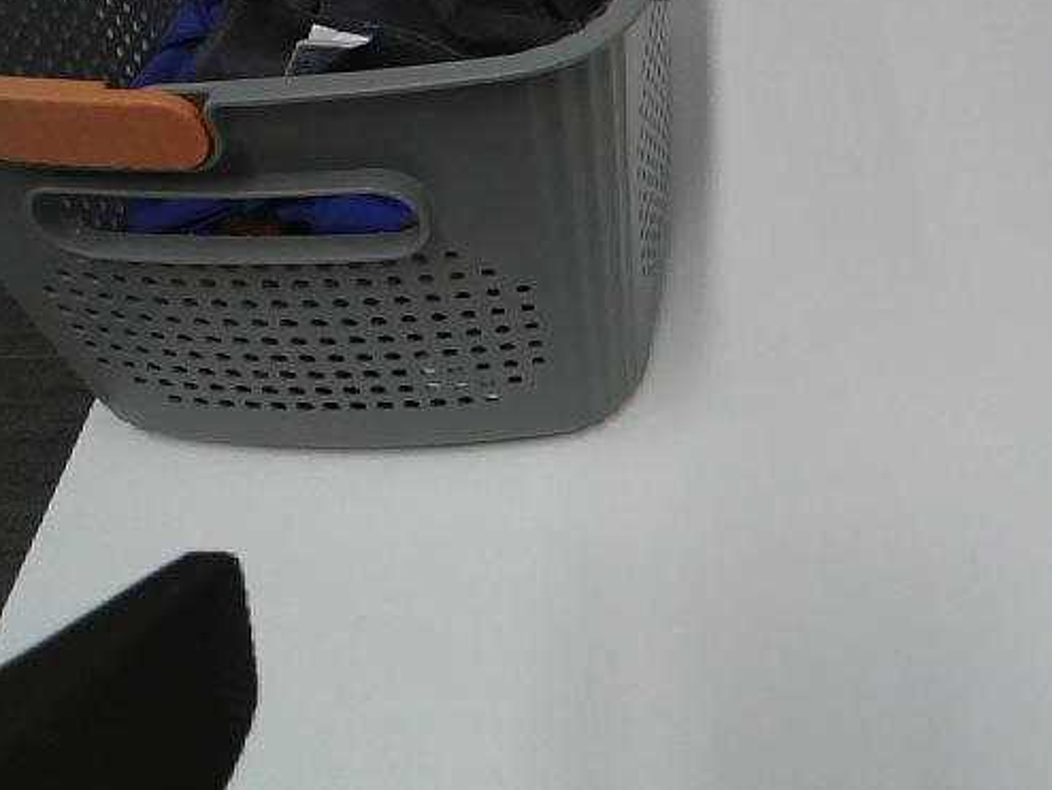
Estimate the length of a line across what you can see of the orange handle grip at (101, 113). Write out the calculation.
True size ≈ 2.4 cm
Opposite edges: (98, 167), (104, 84)
Size in the image = √((104 − 98)² + (167 − 84)²) = 83 px
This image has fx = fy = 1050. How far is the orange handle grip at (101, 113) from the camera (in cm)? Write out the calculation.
Distance = focal length × true size / size in the image = 1050 × 2.4 / 83 = 30.4 cm
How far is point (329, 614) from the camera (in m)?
0.39
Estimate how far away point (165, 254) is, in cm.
33.7
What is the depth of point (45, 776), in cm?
8.2
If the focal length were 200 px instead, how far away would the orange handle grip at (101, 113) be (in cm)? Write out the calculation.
Distance = focal length × true size / size in the image = 200 × 2.4 / 83 = 5.8 cm
